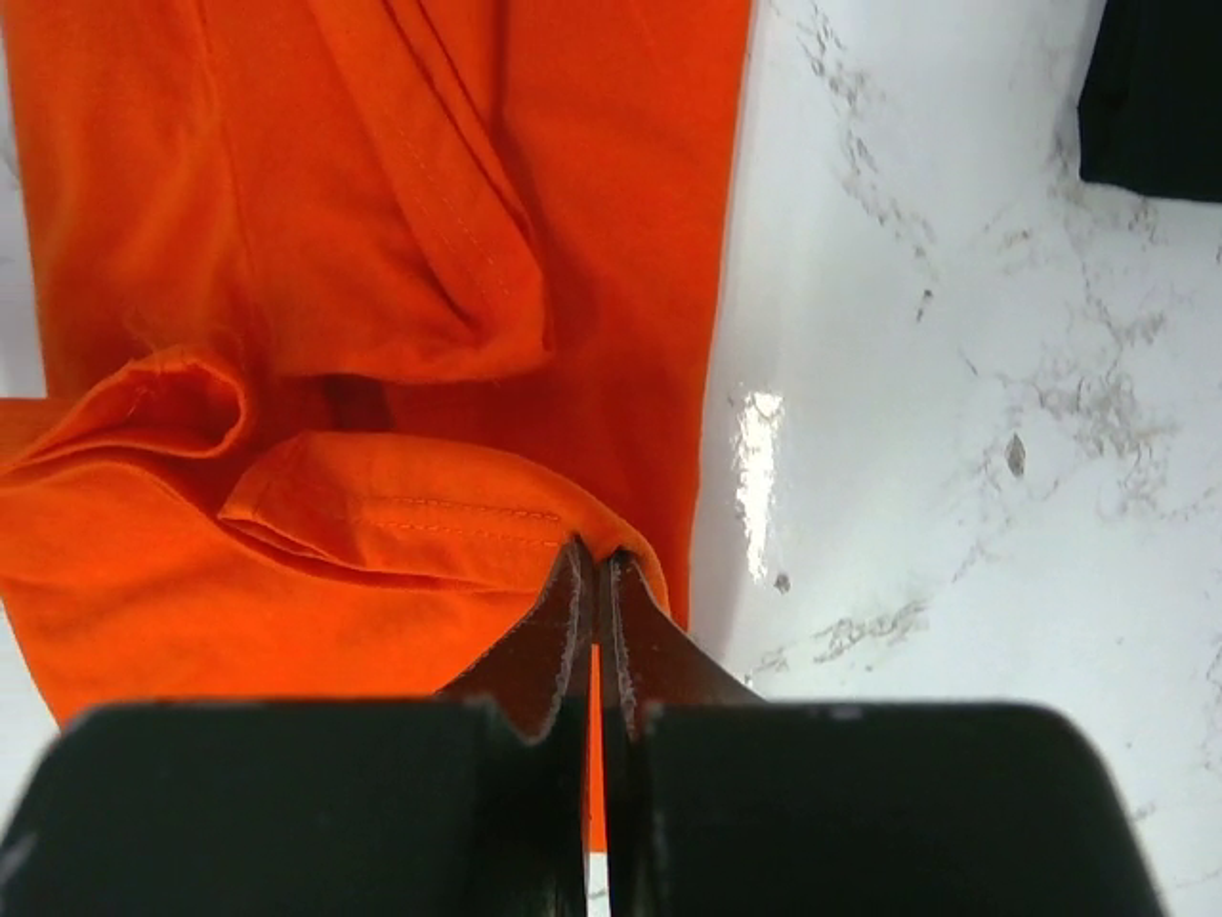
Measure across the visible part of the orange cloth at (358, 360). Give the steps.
True span ≈ 20.7 cm
Edge pixels: (46, 360), (705, 360)
Span in pixels = 705 - 46 = 659 px
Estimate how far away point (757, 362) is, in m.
0.225
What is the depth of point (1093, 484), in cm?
22.6
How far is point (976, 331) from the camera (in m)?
0.217
